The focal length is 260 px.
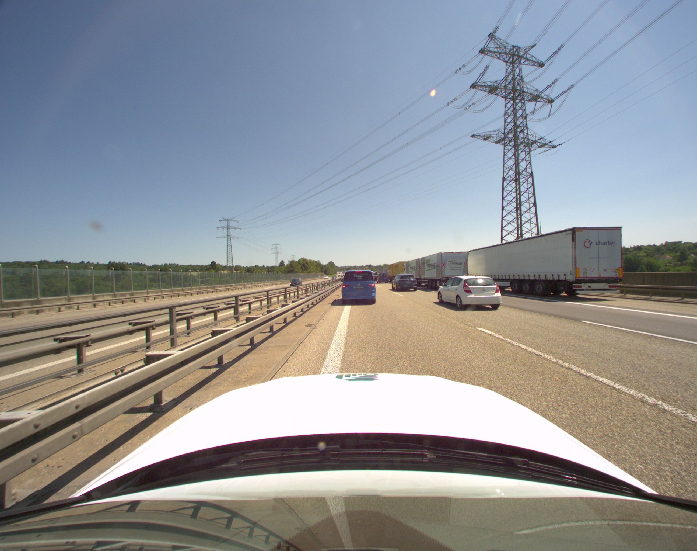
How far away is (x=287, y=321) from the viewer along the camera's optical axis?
848cm

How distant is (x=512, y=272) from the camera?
19.9 m

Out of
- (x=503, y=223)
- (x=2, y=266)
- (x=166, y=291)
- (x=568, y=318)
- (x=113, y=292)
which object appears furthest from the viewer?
(x=503, y=223)

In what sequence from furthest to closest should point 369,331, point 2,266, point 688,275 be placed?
point 2,266, point 688,275, point 369,331

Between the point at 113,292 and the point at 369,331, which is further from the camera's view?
the point at 113,292

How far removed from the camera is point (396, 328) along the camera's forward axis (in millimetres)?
7592

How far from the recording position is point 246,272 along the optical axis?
191 feet

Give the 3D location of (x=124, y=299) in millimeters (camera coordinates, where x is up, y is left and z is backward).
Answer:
(-2336, 21723, -25847)

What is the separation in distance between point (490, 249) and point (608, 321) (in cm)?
1656

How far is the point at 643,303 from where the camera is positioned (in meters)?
11.9

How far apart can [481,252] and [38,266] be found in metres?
36.4

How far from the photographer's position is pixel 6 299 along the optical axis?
18.2 meters

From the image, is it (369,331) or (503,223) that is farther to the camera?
(503,223)

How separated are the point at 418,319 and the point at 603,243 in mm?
12337

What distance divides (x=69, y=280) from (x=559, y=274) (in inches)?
1429

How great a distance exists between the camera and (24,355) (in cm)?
344

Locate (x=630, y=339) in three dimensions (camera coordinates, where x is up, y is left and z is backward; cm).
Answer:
(-141, -633, -573)

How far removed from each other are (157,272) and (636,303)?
1635 inches

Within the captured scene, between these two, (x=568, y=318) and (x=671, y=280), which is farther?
(x=671, y=280)

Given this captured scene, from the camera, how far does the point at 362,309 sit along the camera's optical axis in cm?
1211

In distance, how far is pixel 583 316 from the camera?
8.76m

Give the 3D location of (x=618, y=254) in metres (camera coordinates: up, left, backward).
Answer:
(1.10, -14.35, -13.56)

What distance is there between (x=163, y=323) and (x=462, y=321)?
27.1 feet
